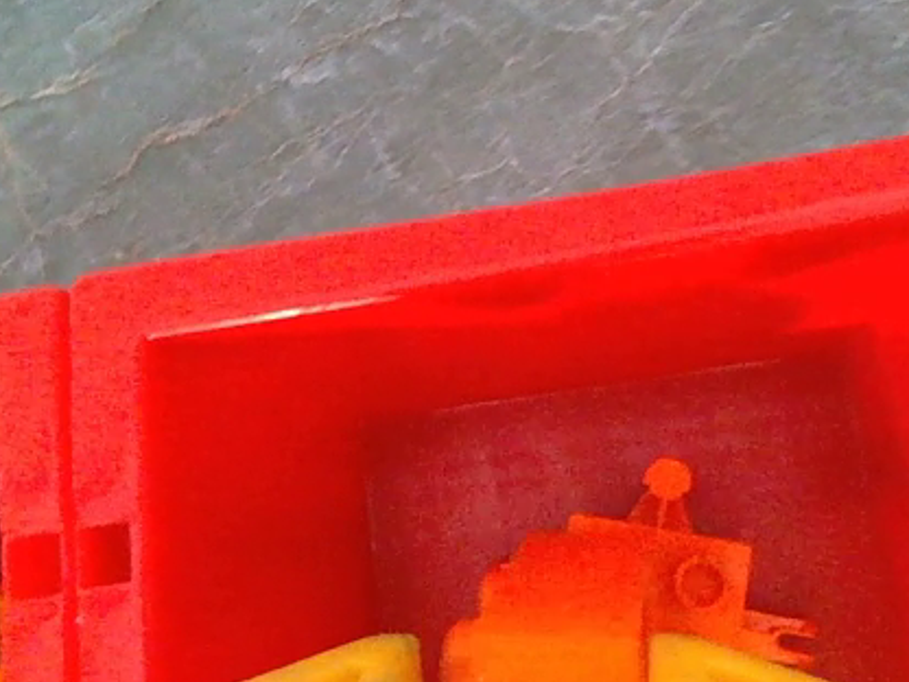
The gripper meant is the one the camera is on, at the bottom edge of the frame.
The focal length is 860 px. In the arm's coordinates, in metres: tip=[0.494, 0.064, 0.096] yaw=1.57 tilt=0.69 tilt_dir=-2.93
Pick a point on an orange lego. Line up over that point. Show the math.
Orange lego: at (560, 678)
Spot straight below the gripper: (539, 676)
Offset right in the image ~ 0.002 m
Offset up in the image ~ 0.000 m
Image right, in the arm's axes = (cos(yaw), sin(yaw)) = (cos(1.57), sin(1.57)) = (0.001, 1.000)
Image up, in the arm's axes = (-sin(yaw), cos(yaw)) = (-1.000, 0.001)
Move = offset right * image right + offset up * image up = 0.002 * (0.001, 1.000) + 0.000 * (-1.000, 0.001) = (0.000, 0.002) m
New position = tip + move = (0.494, 0.064) + (0.000, 0.002) = (0.494, 0.066) m
Length of the move = sqrt(0.000**2 + 0.002**2) = 0.002 m
Lined up before the move (within 0.02 m)? 0.002 < 0.02, so yes
